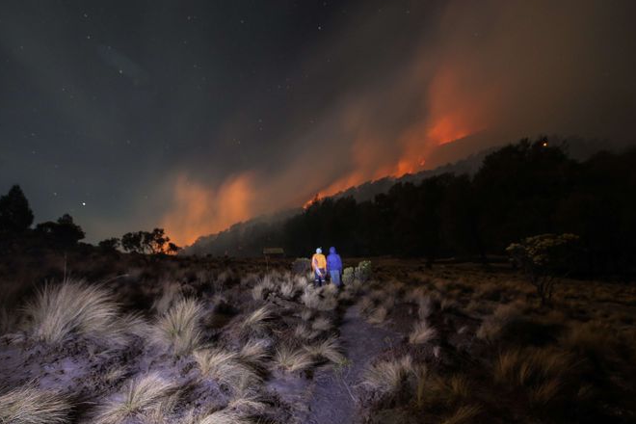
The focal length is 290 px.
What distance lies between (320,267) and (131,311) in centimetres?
802

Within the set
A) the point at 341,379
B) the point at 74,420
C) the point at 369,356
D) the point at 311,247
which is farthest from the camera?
the point at 311,247

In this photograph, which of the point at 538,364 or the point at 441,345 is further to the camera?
the point at 441,345

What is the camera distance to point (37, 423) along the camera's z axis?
10.5 feet

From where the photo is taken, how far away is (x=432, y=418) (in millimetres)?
4061

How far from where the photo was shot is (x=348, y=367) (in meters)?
5.64

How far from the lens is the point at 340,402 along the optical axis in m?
4.60

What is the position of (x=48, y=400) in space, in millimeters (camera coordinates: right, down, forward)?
(-3099, 2184, 3456)

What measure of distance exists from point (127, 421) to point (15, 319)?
10.6 ft

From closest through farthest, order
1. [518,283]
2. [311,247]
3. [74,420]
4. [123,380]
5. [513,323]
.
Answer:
[74,420] → [123,380] → [513,323] → [518,283] → [311,247]

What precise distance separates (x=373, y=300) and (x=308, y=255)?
6310 cm

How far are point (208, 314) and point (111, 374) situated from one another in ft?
9.58

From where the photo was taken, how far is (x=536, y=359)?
5584mm

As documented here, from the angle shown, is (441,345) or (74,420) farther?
(441,345)

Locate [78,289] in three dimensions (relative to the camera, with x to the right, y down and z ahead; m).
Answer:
(-4.81, 1.58, 6.01)

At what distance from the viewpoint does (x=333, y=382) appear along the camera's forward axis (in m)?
5.14

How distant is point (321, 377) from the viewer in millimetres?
5219

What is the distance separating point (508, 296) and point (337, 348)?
13333 mm

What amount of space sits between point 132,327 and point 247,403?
292 centimetres

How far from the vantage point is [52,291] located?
567 centimetres

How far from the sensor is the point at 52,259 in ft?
45.5

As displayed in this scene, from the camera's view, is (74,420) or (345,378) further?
(345,378)

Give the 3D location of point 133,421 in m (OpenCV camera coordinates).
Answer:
(-2.22, 2.54, 3.60)
